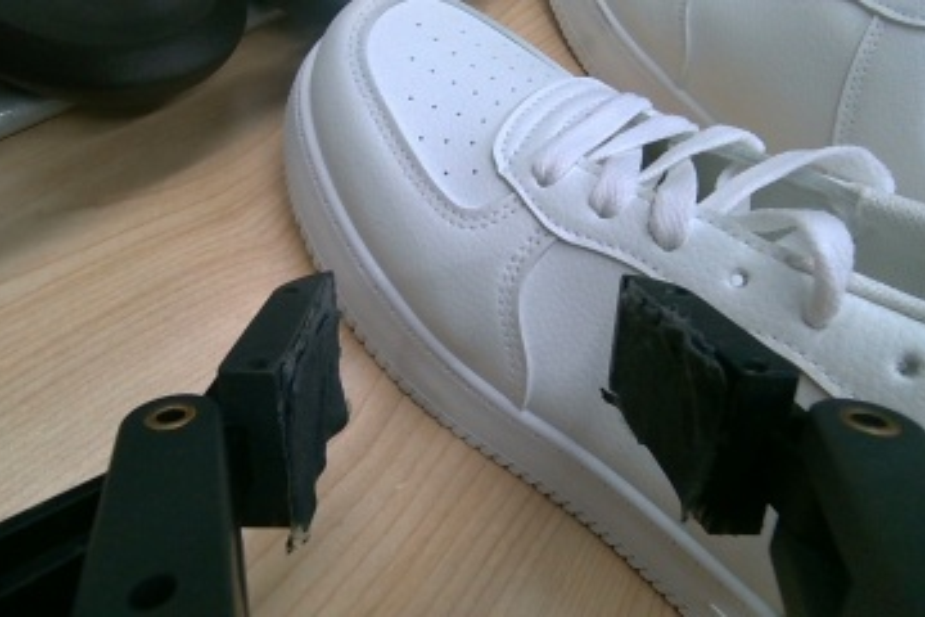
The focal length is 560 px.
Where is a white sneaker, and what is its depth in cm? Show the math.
Position in the image: (479, 201)
Endpoints: (483, 450), (733, 130)
Apparent size = √((733 − 483)² + (450 − 130)²) = 406 px
Physical size ≈ 10.9 cm
Distance = focal length × physical size ÷ apparent size = 560 × 10.9 ÷ 406 = 15.0 cm
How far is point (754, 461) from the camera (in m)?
0.074
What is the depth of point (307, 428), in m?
0.082
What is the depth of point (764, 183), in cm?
12.8
